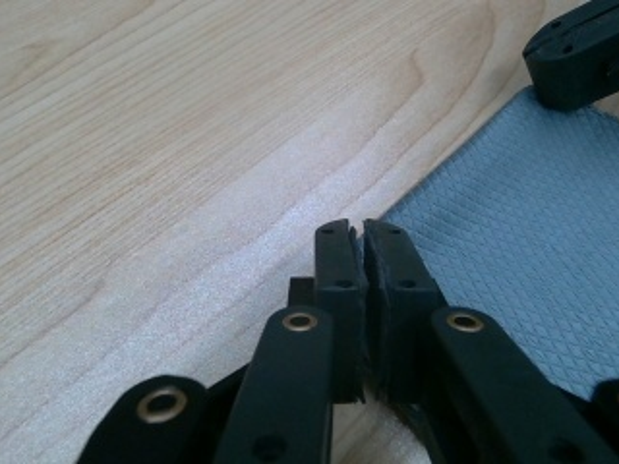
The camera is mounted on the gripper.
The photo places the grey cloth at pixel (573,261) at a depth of 4 in.
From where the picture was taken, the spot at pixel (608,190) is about 5 in away.
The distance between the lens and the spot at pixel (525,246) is 4 in.
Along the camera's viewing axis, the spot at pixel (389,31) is 7 in out.
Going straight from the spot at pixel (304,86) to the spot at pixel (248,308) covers 3 in.
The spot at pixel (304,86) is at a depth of 6 in.
